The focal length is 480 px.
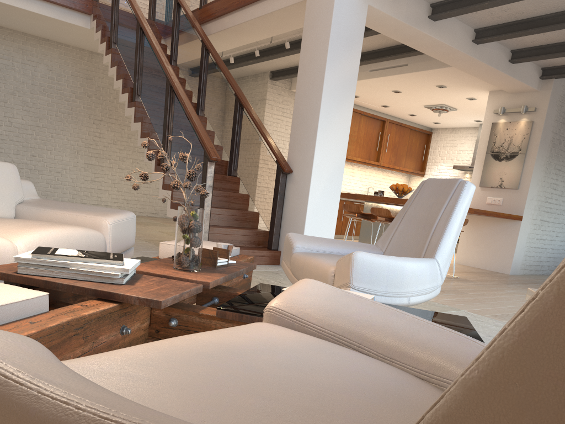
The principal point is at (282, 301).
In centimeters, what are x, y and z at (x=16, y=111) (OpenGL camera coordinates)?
(-453, 324, -819)

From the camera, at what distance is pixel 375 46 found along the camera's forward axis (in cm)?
702

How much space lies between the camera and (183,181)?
5.15m

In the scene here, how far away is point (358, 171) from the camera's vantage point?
11.2m

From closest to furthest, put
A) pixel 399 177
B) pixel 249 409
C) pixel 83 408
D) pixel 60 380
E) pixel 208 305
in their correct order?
pixel 83 408, pixel 60 380, pixel 249 409, pixel 208 305, pixel 399 177

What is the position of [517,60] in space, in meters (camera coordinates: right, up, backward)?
(3.14, 3.21, -6.41)

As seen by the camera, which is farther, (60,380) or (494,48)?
(494,48)

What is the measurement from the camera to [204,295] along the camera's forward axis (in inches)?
88.2

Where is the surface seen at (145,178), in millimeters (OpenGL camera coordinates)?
(-613, 553, -2152)

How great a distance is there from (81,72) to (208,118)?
3804 millimetres

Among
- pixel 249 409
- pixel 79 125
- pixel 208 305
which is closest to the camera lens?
pixel 249 409

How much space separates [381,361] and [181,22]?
7.42 m

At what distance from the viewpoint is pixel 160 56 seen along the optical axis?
5.42 m

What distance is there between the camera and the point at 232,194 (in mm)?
5698

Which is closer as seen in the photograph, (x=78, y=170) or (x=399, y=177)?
(x=78, y=170)

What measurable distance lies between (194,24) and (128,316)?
20.6 ft

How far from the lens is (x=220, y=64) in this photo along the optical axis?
20.0 feet

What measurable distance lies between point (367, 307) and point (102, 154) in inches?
362

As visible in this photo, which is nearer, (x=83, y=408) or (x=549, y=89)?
(x=83, y=408)

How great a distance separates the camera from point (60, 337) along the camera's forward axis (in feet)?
4.30

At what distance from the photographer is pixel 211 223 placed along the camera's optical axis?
5.34 metres

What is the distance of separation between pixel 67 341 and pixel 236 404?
31.1 inches

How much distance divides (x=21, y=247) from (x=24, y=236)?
7 centimetres
